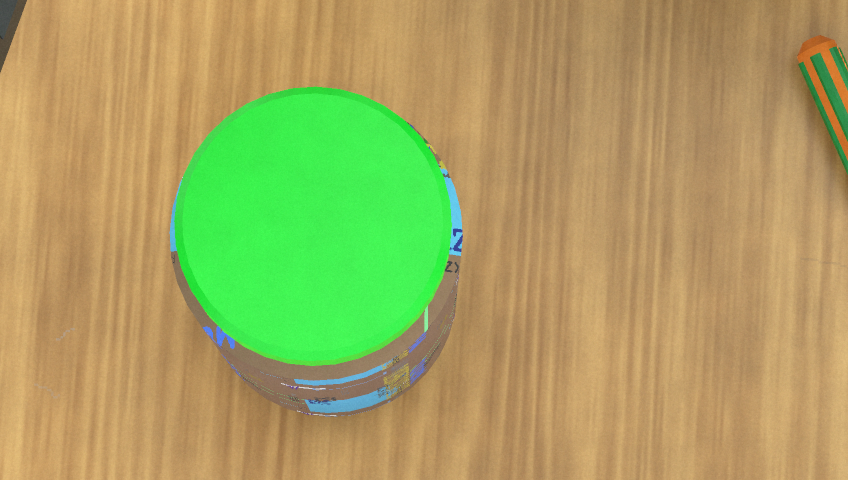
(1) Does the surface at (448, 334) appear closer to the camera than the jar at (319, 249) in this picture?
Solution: Nope
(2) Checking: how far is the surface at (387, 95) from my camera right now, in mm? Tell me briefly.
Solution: It's about 736 mm away.
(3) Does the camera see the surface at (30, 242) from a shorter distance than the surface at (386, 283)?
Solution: Nope
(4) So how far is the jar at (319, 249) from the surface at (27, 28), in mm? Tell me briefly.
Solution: Straight line: 177 mm.
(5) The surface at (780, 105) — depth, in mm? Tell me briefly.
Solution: Close to 735 mm.
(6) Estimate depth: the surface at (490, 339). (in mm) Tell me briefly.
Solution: Around 726 mm.
